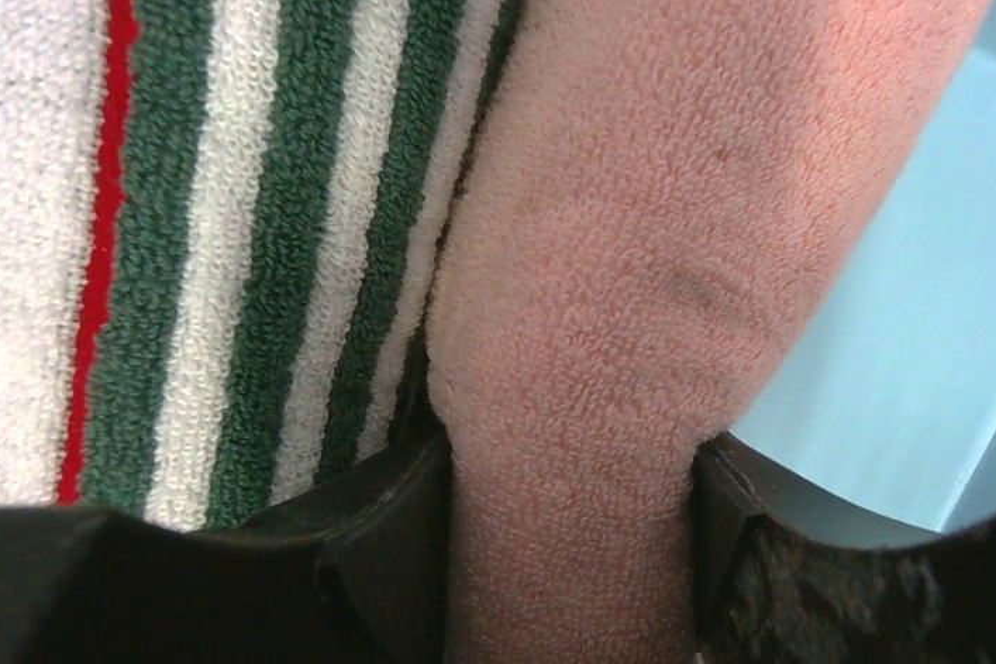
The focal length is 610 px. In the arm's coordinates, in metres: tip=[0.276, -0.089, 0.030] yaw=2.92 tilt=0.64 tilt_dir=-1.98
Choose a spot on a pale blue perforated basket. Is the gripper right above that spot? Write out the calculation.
Pale blue perforated basket: pixel (961, 402)
Spot straight below the gripper: (571, 404)
Error right in the picture ≈ 0.131 m
Error up in the picture ≈ -0.017 m
Picture right, in the arm's axes = (cos(yaw), sin(yaw)) = (cos(2.92), sin(2.92)) = (-0.976, 0.220)
Picture up, in the arm's axes = (-sin(yaw), cos(yaw)) = (-0.220, -0.976)
Move = error right * picture right + error up * picture up = 0.131 * (-0.976, 0.220) + (-0.017) * (-0.220, -0.976) = (-0.124, 0.045) m
New position = tip + move = (0.276, -0.089) + (-0.124, 0.045) = (0.152, -0.044) m
Length of the move = sqrt((-0.124)^2 + 0.045^2) = 0.132 m
Lined up (within 0.02 m)? 0.132 >= 0.02, so no
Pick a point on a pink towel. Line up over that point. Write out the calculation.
Pink towel: pixel (707, 117)
Spot straight below the gripper: (571, 404)
Error right in the picture ≈ 0.015 m
Error up in the picture ≈ 0.063 m
Picture right, in the arm's axes = (cos(yaw), sin(yaw)) = (cos(2.92), sin(2.92)) = (-0.976, 0.220)
Picture up, in the arm's axes = (-sin(yaw), cos(yaw)) = (-0.220, -0.976)
Move = error right * picture right + error up * picture up = 0.015 * (-0.976, 0.220) + 0.063 * (-0.220, -0.976) = (-0.028, -0.058) m
New position = tip + move = (0.276, -0.089) + (-0.028, -0.058) = (0.248, -0.147) m
Length of the move = sqrt((-0.028)^2 + (-0.058)^2) = 0.064 m
Lined up before moving (within 0.02 m)? 0.064 >= 0.02, so no
